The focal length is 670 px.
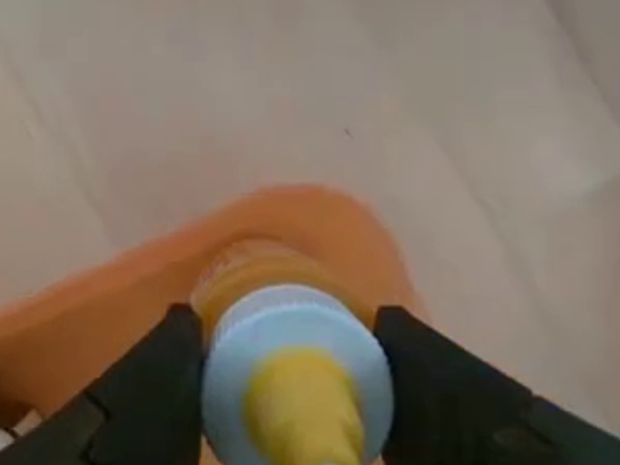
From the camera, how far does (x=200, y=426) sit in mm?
89

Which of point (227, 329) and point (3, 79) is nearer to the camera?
point (227, 329)

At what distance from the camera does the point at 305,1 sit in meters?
0.190

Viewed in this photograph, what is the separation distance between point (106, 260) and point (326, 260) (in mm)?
62

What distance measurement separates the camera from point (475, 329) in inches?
7.90

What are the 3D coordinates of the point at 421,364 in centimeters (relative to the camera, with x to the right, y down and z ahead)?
(1.4, 1.6, 8.6)

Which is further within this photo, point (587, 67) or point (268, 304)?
point (587, 67)

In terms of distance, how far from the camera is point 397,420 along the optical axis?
9.1 cm

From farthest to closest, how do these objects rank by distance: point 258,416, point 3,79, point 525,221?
point 525,221 → point 3,79 → point 258,416

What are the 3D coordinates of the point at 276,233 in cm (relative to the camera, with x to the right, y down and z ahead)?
(-1.0, 0.0, 19.0)

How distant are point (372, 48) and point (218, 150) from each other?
0.171ft

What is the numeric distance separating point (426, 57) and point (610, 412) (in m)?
0.117

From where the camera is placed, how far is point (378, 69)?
0.194 meters

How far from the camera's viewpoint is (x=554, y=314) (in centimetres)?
20.4

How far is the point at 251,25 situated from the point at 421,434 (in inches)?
5.34

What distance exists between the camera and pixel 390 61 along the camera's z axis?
7.65 inches

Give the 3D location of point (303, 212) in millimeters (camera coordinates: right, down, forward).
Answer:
(-2, -6, 191)

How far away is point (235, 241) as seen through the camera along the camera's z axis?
188 millimetres

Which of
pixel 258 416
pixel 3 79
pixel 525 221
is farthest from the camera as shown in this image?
pixel 525 221

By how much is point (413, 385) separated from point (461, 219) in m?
0.119

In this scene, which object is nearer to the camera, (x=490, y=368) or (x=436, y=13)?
(x=490, y=368)

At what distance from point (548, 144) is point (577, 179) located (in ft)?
0.044

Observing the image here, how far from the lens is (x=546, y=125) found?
202 millimetres
